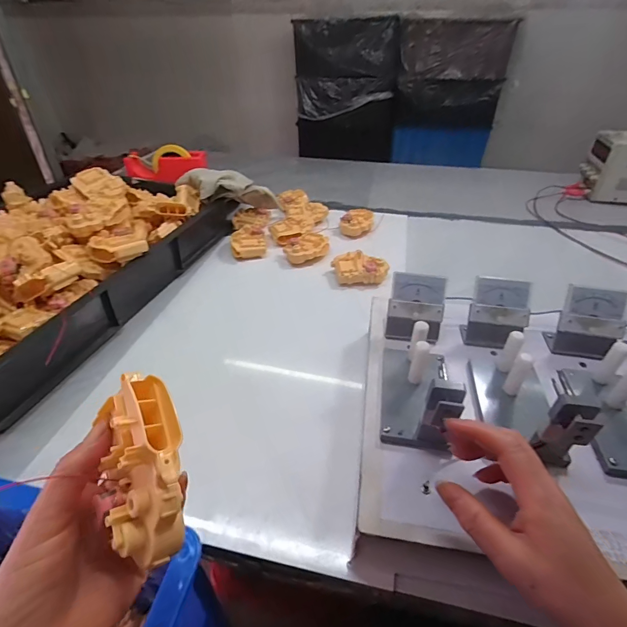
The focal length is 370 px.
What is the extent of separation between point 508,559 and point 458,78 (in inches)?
85.24

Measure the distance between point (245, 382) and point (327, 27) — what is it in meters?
1.934

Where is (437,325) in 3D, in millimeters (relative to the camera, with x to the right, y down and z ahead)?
(154, 15, 460)

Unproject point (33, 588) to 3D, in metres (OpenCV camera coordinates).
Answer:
(-0.138, 0.136, 0.183)

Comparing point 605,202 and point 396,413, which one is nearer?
point 396,413

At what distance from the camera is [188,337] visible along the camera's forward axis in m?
0.596

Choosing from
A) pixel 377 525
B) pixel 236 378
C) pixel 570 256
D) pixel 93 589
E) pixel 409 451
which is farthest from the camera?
pixel 570 256

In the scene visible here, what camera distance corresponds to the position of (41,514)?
0.643 ft

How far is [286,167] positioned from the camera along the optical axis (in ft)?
4.404

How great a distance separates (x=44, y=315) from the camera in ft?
1.563

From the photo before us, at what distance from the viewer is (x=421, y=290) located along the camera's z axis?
1.476 feet

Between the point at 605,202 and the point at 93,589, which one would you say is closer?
the point at 93,589

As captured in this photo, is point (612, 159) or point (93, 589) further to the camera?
point (612, 159)

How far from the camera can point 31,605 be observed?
0.181 m

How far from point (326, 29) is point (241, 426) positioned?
1.996 meters

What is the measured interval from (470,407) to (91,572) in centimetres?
34.4

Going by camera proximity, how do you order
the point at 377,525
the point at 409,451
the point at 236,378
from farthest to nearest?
the point at 236,378
the point at 409,451
the point at 377,525

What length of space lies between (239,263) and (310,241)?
15.0 centimetres

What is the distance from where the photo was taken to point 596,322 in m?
0.433

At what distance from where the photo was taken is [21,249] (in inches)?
19.81

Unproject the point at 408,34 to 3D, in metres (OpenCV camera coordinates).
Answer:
(0.458, -1.342, 1.779)

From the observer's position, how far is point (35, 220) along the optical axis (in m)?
0.567

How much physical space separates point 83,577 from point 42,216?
563 millimetres
